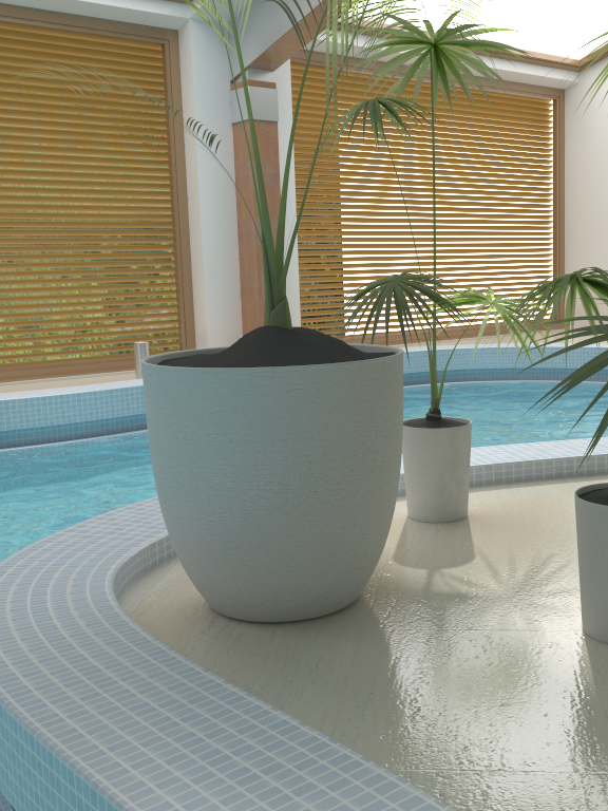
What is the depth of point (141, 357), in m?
7.386
